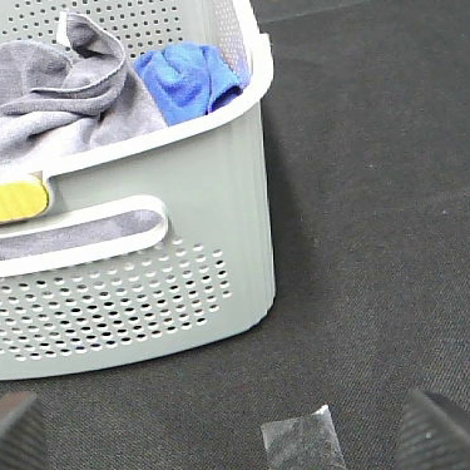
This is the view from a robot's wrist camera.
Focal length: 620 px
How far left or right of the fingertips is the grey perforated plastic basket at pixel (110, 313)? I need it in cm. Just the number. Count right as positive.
-6.5
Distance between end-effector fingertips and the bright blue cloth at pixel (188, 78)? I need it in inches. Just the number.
17.0
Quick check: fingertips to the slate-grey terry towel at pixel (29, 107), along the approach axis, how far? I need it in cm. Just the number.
39.8
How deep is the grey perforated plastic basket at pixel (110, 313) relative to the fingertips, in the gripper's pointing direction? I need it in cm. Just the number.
25.1
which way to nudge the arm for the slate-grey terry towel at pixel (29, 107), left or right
left
